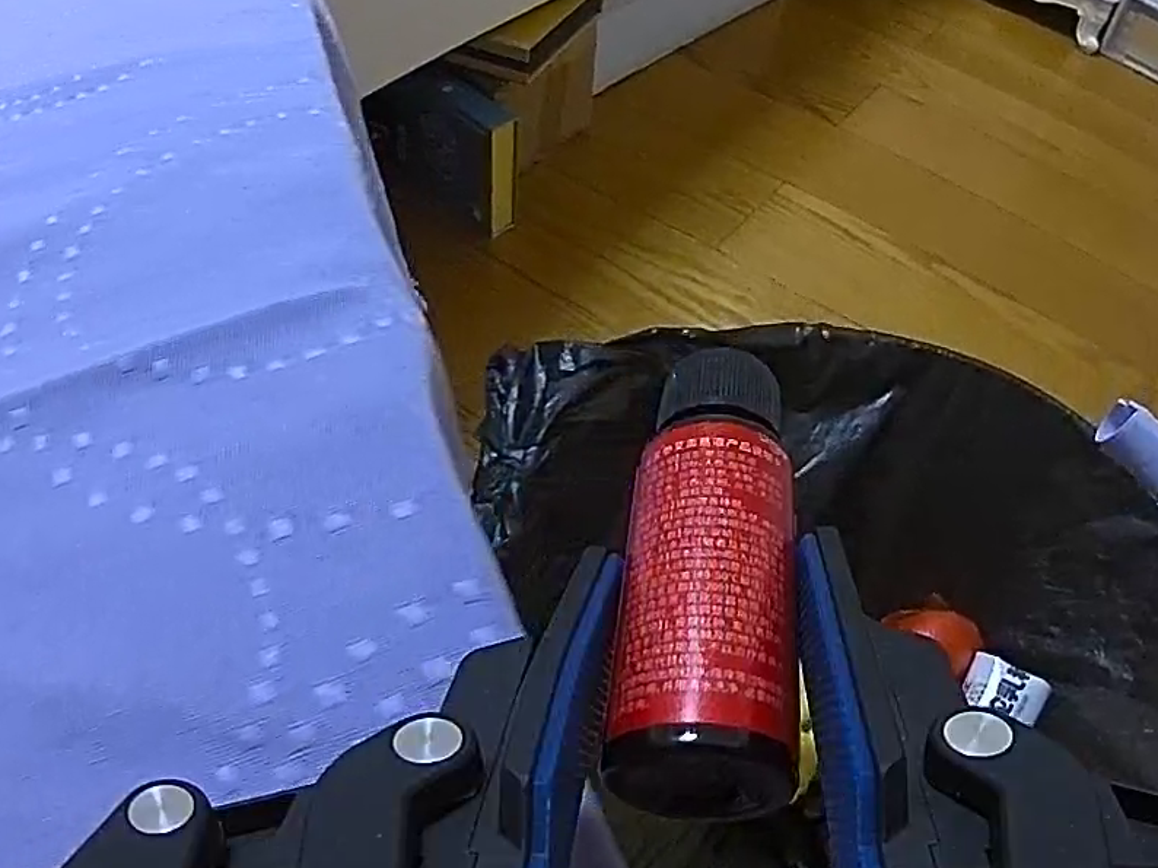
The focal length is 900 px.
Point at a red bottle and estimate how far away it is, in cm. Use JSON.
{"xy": [700, 588], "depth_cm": 10.9}
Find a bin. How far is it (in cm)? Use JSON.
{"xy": [1077, 537], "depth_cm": 34.9}
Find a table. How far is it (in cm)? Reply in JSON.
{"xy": [41, 391], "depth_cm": 14.6}
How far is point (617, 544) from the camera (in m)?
0.333
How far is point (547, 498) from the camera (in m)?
0.308
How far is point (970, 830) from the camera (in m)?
0.070
